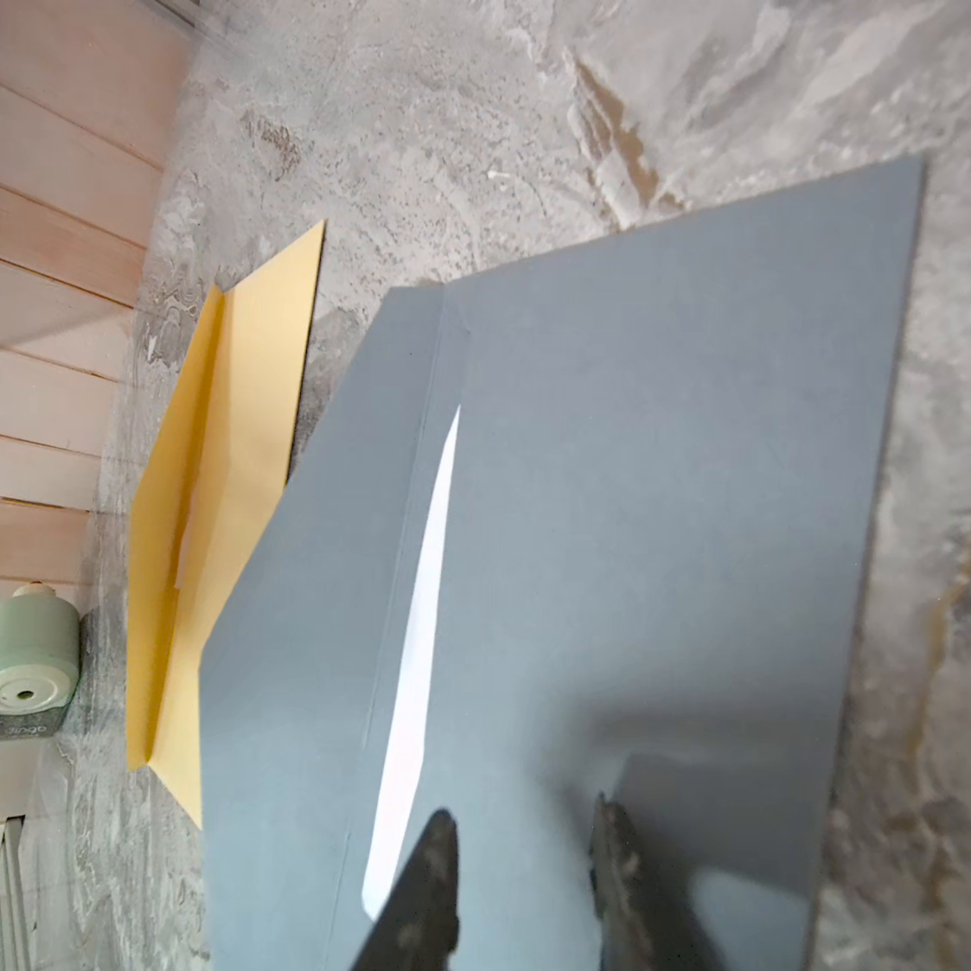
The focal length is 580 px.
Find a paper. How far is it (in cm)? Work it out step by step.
Position in the image: (211, 484)
Edge pixels: (141, 765), (265, 265)
Size in the image = √((265 - 141)² + (765 - 265)²) = 515 px
Physical size ≈ 22.5 cm
Depth = focal length × physical size / size in the image = 580 × 22.5 / 515 = 25.3 cm
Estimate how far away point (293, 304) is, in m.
0.236
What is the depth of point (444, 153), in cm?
17.4
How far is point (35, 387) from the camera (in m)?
0.497
